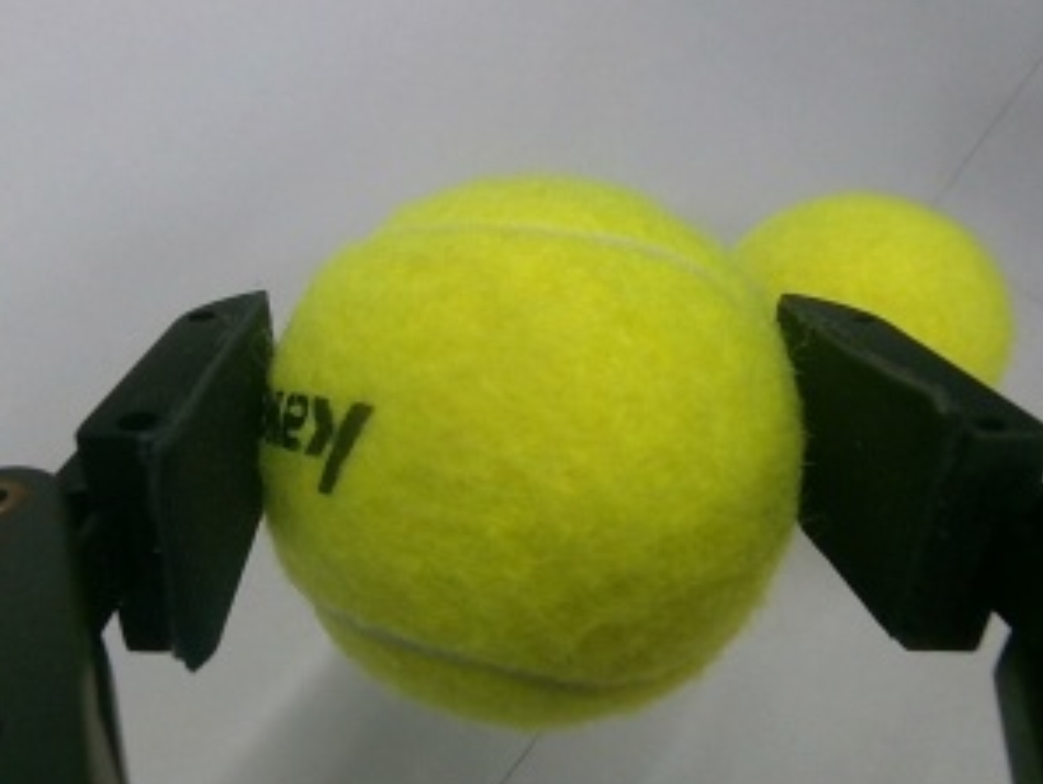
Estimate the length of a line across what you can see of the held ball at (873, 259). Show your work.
True size ≈ 5.4 cm
Opposite edges: (774, 217), (1012, 319)
Size in the image = √((1012 - 774)² + (319 - 217)²) = 259 px
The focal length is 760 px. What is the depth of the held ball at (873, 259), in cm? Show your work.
Depth = focal length · true size / size in the image = 760 · 5.4 / 259 = 15.8 cm
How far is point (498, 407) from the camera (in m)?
0.080
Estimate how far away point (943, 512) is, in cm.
7.9
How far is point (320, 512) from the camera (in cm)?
8.9
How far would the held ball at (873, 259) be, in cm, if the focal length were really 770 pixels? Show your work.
Depth = focal length · true size / size in the image = 770 · 5.4 / 259 = 16.1 cm
